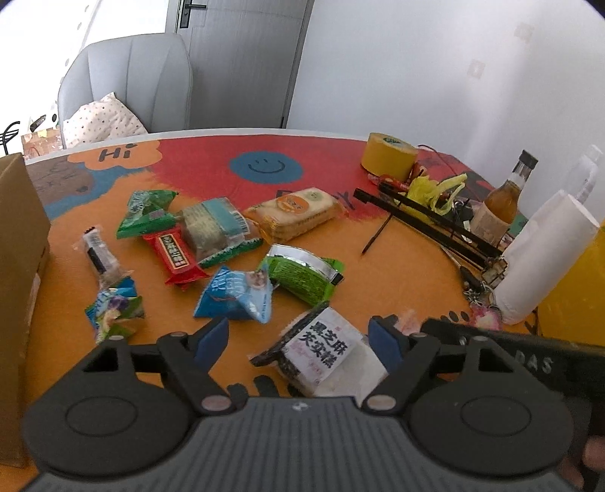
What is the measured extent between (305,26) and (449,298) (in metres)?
1.881

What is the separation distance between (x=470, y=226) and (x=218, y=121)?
1.807 m

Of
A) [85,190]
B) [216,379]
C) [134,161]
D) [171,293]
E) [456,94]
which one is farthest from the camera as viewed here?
[456,94]

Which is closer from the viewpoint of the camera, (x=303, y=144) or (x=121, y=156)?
(x=121, y=156)

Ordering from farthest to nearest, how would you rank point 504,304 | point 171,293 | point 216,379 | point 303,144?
point 303,144 > point 504,304 > point 171,293 > point 216,379

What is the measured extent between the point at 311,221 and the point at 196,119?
1777mm

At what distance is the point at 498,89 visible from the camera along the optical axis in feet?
1.613

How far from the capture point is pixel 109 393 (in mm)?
53

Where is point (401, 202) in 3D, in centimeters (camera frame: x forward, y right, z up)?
(34.1, 13.1, 6.6)

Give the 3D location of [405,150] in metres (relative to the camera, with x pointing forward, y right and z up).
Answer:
(0.378, 0.158, 0.155)

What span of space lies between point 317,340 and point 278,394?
0.142 ft

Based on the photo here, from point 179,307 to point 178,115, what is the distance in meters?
0.773

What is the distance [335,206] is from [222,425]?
25.0cm

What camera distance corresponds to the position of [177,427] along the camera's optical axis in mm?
48

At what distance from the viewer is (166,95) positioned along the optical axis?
2.348 ft

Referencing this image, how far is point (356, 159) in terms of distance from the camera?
1.419 feet

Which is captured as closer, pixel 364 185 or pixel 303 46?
pixel 364 185

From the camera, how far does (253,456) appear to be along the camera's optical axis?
0.140 ft

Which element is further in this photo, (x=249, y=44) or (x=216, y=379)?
(x=249, y=44)

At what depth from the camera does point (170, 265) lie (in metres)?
0.189

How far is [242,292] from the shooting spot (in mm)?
173

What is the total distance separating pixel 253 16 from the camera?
4.086ft

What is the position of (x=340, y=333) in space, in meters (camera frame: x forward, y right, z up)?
(0.167, 0.025, -0.049)
